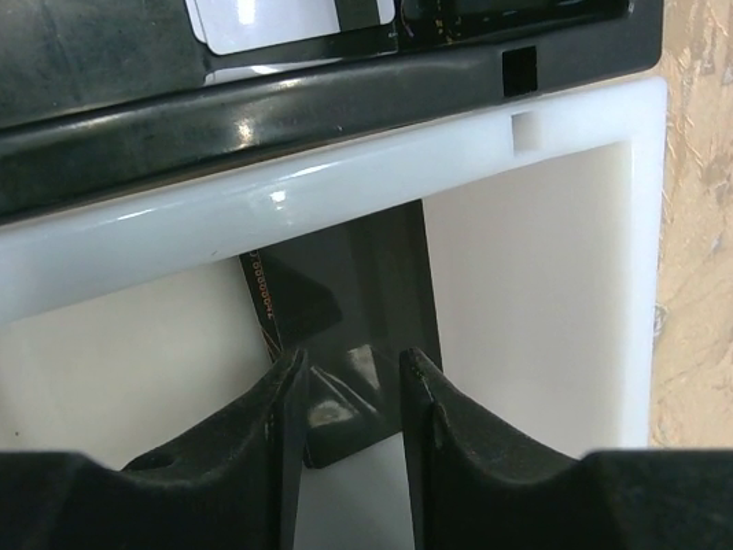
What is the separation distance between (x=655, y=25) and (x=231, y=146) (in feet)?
0.263

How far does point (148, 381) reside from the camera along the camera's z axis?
14.7 cm

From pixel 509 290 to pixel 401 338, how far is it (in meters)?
0.046

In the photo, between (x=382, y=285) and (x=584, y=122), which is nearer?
(x=584, y=122)

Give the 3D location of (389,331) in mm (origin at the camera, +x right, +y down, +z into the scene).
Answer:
(7, 18, 174)

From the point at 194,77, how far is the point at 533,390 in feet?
0.392

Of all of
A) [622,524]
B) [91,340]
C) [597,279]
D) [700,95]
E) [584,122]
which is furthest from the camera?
[700,95]

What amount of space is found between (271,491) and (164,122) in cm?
5.6

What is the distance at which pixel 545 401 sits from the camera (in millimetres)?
142

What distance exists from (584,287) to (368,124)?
6.9 centimetres

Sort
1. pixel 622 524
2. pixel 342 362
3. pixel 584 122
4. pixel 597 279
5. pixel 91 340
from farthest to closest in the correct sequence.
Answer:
pixel 342 362 > pixel 91 340 > pixel 597 279 > pixel 584 122 > pixel 622 524

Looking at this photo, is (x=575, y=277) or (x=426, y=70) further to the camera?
(x=575, y=277)

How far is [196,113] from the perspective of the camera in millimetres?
66

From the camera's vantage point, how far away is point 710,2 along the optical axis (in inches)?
8.53

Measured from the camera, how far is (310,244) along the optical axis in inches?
6.07

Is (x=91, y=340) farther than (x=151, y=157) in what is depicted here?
Yes

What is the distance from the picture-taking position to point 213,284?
14.9cm

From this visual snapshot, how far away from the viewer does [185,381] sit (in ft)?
0.499

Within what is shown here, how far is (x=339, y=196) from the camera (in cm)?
7.7

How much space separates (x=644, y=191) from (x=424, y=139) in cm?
5.2

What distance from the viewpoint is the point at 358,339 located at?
169mm

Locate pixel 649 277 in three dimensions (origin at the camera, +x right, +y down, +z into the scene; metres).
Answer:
(0.060, 0.001, 0.113)

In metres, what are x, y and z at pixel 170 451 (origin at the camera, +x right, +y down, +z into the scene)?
(-0.028, 0.026, 0.076)
